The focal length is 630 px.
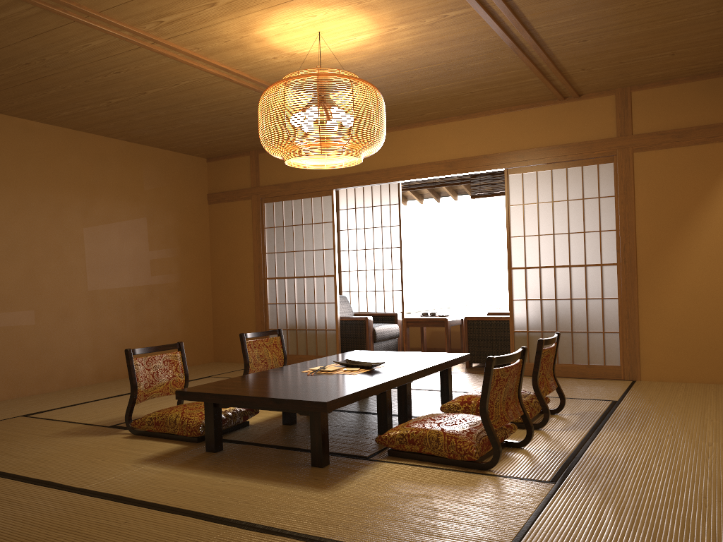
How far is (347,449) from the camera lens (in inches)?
136

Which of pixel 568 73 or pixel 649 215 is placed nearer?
pixel 568 73

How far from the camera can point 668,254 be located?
17.0ft

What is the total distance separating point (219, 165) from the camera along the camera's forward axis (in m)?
7.59

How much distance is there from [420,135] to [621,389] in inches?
120

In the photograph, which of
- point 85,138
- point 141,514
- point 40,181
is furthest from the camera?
point 85,138

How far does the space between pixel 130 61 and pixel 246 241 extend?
3.27 m

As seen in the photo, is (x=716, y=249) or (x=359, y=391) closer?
(x=359, y=391)

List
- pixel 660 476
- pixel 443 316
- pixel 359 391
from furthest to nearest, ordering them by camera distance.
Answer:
pixel 443 316 > pixel 359 391 > pixel 660 476

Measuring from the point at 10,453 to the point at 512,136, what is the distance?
15.4ft

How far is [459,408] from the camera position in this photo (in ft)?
13.0

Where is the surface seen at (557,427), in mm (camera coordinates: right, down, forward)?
(1185, 870, 3787)

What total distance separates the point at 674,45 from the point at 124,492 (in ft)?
14.6

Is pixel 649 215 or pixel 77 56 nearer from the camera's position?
pixel 77 56

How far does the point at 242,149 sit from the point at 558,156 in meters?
3.58

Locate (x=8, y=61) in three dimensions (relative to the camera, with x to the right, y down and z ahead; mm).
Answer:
(-2388, -1507, 4239)

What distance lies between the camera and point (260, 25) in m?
3.80

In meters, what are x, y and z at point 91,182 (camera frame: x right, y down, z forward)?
(-2.70, -1.01, 6.26)

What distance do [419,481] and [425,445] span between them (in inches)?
12.0

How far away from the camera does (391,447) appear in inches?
128

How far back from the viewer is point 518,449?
3.34 m

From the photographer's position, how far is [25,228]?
564cm

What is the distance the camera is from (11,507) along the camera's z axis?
2707 millimetres
